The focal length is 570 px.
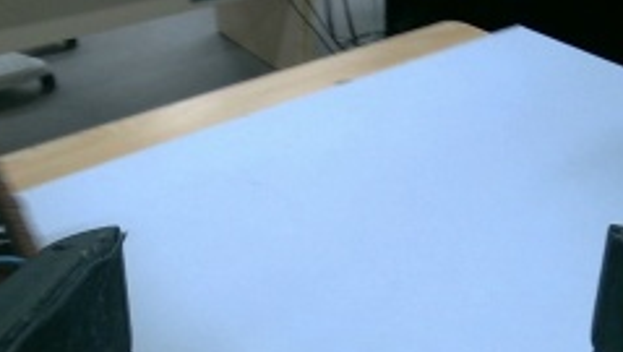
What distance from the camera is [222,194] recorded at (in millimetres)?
435

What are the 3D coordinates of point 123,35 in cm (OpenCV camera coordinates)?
(-70.8, -52.7, 216.4)

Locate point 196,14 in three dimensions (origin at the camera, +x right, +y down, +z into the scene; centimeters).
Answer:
(-46.5, -64.9, 233.4)

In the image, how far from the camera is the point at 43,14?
4.431 ft

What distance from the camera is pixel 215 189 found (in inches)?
17.35

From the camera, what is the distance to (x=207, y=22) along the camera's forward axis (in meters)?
2.264

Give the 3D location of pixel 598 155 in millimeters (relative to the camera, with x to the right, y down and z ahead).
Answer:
(242, -17, 483)

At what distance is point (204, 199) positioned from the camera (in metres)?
0.430

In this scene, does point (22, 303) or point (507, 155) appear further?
point (507, 155)

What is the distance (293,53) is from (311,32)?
0.093m

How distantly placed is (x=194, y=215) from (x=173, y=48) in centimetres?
176.6

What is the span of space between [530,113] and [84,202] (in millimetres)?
402

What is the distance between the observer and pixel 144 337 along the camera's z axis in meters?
0.323

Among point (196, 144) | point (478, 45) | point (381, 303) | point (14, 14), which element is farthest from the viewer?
point (14, 14)

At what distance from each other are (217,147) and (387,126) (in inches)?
6.02

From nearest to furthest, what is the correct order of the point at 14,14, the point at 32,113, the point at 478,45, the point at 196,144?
the point at 196,144, the point at 478,45, the point at 14,14, the point at 32,113

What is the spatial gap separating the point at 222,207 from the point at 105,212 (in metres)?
0.087

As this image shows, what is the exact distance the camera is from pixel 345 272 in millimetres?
369

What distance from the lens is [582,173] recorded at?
0.462m

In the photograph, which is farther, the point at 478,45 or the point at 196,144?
the point at 478,45

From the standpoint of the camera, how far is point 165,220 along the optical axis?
409mm

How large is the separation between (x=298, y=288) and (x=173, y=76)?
163.8 cm

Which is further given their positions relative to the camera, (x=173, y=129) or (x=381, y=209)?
(x=173, y=129)
